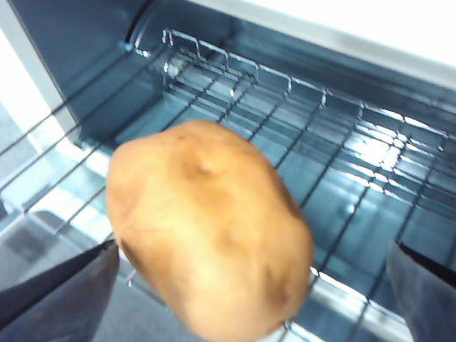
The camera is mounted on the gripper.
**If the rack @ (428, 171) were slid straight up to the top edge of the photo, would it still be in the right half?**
Yes.

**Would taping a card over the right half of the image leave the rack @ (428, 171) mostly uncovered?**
No.

